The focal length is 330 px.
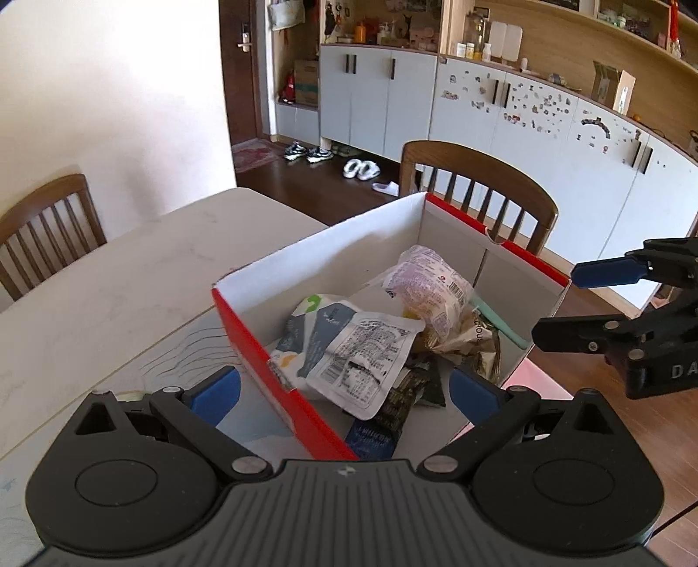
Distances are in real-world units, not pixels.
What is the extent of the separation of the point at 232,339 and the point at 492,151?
1807mm

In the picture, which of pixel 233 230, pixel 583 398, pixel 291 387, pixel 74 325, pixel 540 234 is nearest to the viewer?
pixel 583 398

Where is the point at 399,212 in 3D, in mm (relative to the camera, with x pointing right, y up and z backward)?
(66, 95, -383)

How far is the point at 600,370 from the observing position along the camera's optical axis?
115.7 centimetres

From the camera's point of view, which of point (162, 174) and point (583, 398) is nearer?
point (583, 398)

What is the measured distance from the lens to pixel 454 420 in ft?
0.928

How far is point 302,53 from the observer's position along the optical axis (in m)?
2.189

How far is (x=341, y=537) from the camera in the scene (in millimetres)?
40

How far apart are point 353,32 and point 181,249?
7.915 ft

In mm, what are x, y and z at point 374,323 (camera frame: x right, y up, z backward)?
(28, -31, -307)

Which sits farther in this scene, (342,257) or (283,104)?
(283,104)

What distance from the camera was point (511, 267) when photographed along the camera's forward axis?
33.0cm

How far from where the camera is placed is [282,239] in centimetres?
49.0

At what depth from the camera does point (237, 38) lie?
2088 millimetres

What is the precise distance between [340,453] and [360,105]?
2311 mm

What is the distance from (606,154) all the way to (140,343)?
187.6cm

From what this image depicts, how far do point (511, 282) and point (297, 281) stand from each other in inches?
9.39

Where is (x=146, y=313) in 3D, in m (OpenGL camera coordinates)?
(-0.261, -0.030, -0.373)

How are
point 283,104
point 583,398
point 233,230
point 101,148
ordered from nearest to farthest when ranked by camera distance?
point 583,398
point 233,230
point 101,148
point 283,104

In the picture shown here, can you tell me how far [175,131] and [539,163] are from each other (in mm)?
1725

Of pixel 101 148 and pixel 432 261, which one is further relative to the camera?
pixel 101 148

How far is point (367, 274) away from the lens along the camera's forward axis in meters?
0.389

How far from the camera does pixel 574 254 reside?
152.5 cm
